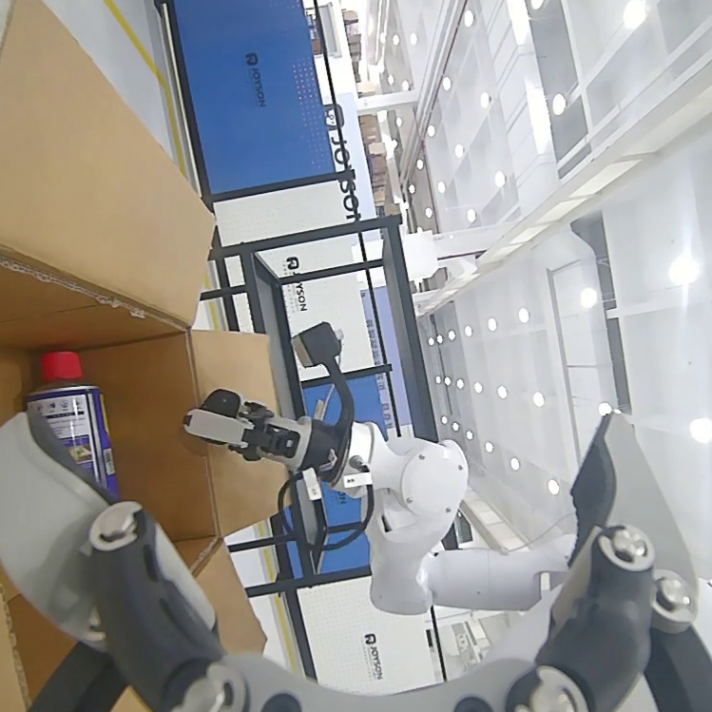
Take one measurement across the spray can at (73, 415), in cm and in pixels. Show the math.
True size ≈ 13.8 cm
Opposite edges: (41, 363), (116, 485)
Size in the image = √((116 − 41)² + (485 − 363)²) = 143 px
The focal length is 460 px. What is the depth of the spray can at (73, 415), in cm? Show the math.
Depth = focal length × true size ÷ size in the image = 460 × 13.8 ÷ 143 = 44.4 cm
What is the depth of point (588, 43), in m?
4.239
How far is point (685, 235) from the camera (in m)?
4.170
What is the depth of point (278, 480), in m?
0.579
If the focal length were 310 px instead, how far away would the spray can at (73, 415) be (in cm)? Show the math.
Depth = focal length × true size ÷ size in the image = 310 × 13.8 ÷ 143 = 29.9 cm
